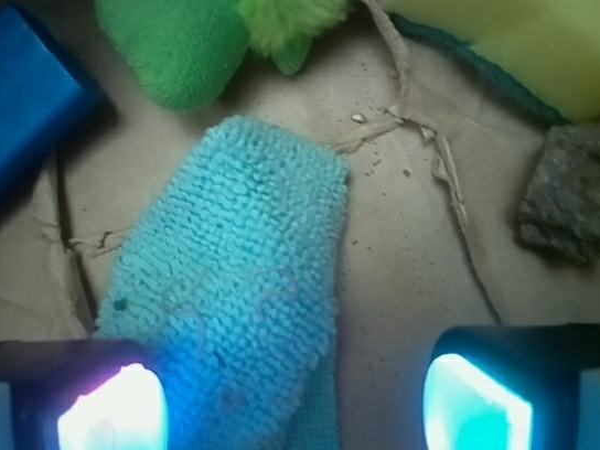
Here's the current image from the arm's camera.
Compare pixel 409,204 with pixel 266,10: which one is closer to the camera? Pixel 266,10
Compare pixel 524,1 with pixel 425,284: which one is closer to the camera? Pixel 524,1
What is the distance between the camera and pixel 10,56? About 0.080 metres
